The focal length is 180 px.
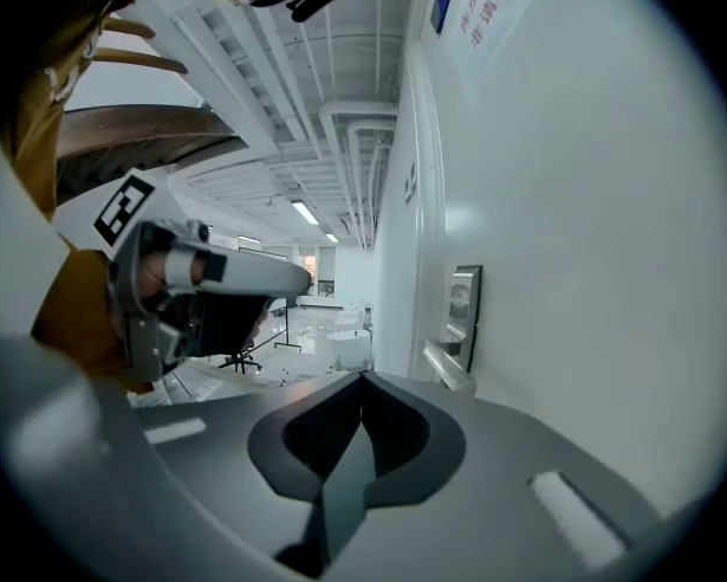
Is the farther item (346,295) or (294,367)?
(346,295)

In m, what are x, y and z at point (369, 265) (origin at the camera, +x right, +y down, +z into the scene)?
(0.128, -0.554, 3.860)

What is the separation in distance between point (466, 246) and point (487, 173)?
0.375 ft

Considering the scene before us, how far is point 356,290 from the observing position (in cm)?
390.2

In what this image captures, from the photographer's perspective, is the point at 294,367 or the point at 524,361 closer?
the point at 524,361

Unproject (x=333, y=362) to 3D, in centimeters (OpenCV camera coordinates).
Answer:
(-42.7, 103.5, 246.7)

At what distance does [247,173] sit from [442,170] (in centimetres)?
268.1

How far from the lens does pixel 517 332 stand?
14.7 centimetres

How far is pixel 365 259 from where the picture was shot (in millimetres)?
3857

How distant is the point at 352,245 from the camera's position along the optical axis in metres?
3.853

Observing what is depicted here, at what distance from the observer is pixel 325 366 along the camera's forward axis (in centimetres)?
252.3

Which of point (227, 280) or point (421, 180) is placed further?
point (421, 180)

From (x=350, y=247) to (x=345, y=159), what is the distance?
7.740 ft

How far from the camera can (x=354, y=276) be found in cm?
388.6

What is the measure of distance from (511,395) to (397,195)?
40.35 inches

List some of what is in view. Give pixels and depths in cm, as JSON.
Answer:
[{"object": "lock", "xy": [463, 305], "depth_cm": 24.6}, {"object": "handle", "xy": [448, 369], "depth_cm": 17.4}]

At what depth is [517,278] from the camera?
0.152m

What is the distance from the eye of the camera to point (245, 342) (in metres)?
0.126
